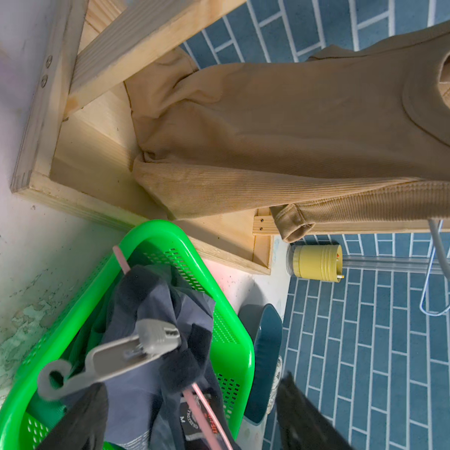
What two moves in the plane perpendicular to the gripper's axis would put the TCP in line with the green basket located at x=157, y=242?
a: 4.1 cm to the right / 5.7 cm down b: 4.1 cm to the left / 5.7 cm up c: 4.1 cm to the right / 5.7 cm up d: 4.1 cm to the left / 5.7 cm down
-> d
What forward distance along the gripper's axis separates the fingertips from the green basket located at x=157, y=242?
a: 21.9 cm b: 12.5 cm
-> a
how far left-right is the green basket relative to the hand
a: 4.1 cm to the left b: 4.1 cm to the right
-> a
